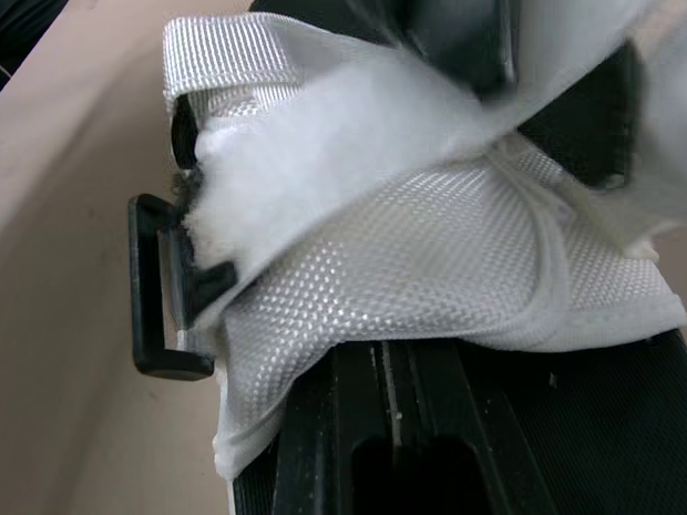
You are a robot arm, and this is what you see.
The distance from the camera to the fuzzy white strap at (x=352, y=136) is 0.068 meters.
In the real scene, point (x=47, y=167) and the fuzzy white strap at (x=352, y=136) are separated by 0.151 meters, point to point.
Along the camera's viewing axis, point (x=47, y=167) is 0.165 meters out.
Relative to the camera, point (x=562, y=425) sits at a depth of 0.077 meters.
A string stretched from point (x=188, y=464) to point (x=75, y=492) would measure 0.024 meters.
